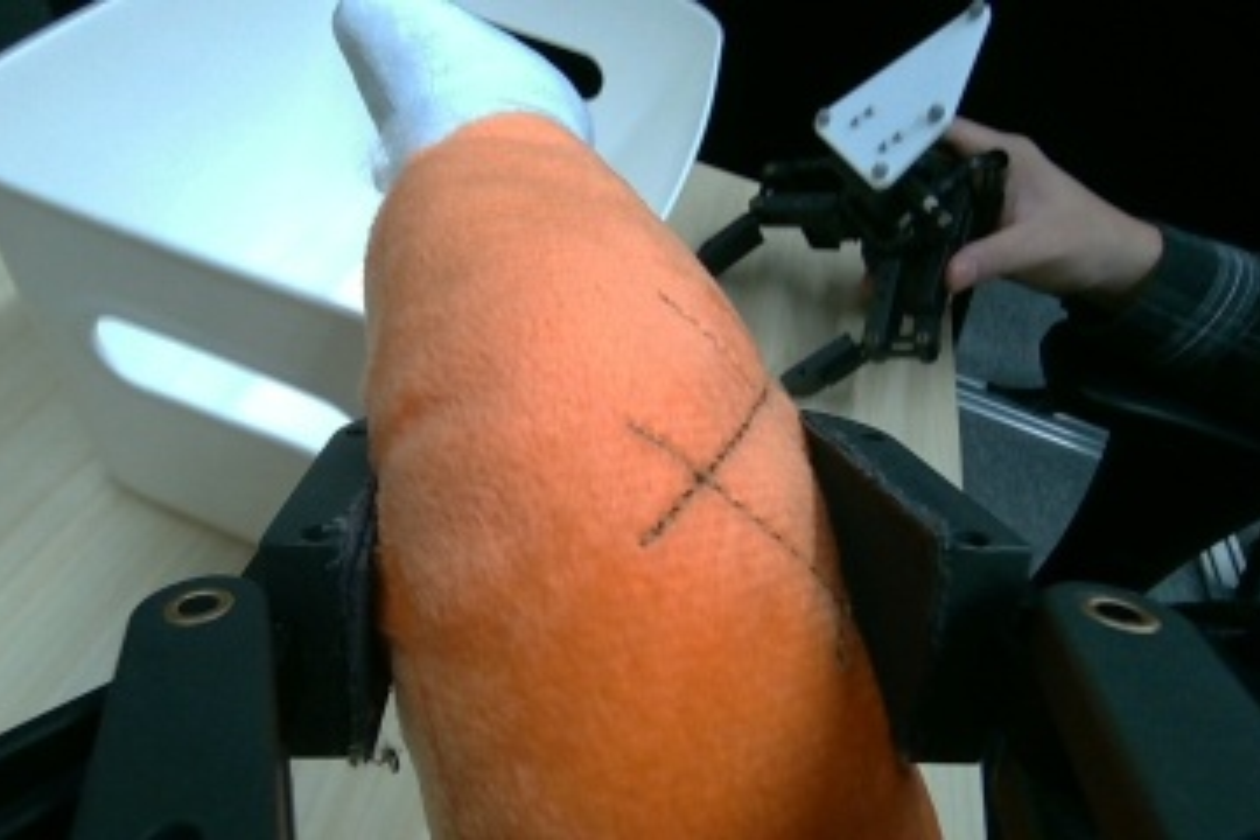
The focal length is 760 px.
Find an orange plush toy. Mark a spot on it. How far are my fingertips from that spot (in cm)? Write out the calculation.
Where the fingertips would meet: at (603, 470), depth ≈ 11.4 cm
Orange plush toy: at (638, 691), depth ≈ 6.6 cm
Ahead = object depth - fingertip depth = 6.6 - 11.4 = -4.8 cm
Right of the fingertips ≈ -0.1 cm
Down from the fingertips ≈ 1.6 cm
Straight-line distance = √(ahead² + right² + down²) = √((-4.8)² + (-0.1)² + 1.6²) = 5.1 cm
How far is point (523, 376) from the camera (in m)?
0.075
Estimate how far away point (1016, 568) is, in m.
0.068
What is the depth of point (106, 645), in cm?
26.0
